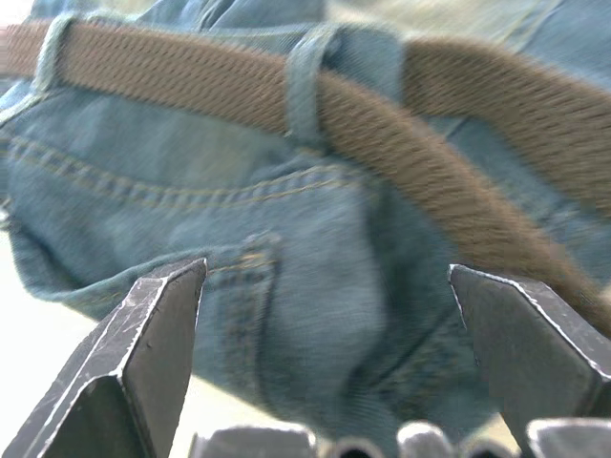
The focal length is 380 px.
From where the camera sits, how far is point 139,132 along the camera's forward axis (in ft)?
0.467

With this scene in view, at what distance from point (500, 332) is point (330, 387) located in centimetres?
4.8

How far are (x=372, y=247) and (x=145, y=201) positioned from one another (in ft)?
0.281

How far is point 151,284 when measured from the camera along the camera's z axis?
7.7cm

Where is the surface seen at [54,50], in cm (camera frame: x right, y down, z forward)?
(-10.9, -7.7, 16.0)

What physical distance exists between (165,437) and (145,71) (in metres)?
0.129

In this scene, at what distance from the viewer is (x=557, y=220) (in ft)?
0.370

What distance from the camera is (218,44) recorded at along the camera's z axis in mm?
137

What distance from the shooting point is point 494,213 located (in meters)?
0.093

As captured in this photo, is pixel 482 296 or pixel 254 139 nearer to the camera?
pixel 482 296

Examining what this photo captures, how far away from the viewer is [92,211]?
14.8 cm

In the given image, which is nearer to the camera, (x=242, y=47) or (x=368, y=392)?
(x=368, y=392)

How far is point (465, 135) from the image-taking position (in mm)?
131

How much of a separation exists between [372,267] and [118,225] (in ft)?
0.326

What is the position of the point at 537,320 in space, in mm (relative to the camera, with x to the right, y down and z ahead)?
(43, 17, 69)

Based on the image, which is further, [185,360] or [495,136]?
[495,136]

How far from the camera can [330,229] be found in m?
0.105

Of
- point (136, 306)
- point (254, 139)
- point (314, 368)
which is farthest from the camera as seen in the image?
point (254, 139)

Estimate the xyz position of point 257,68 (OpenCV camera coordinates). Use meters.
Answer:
(-0.017, -0.055, 0.128)

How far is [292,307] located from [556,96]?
4.00 inches

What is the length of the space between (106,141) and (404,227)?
0.116 meters

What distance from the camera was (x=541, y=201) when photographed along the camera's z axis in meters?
0.117

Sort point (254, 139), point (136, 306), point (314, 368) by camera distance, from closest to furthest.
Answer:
point (136, 306)
point (314, 368)
point (254, 139)
